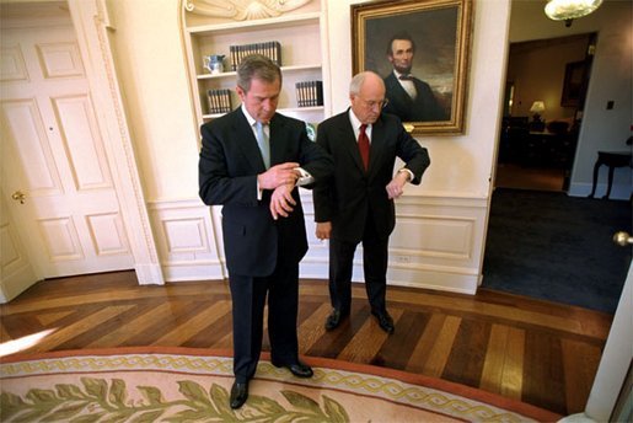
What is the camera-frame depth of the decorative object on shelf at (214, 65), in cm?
277.1
